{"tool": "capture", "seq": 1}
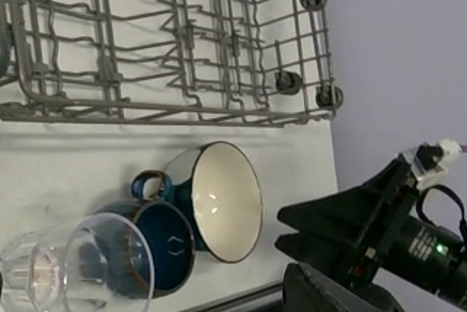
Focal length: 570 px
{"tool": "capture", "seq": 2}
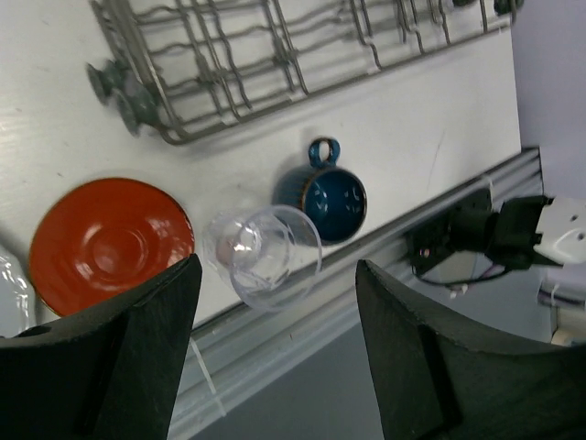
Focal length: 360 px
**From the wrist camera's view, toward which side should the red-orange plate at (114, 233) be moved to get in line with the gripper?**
right

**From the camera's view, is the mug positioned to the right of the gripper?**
yes

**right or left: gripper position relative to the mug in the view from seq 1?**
left

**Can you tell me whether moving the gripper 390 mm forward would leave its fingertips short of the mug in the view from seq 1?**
no

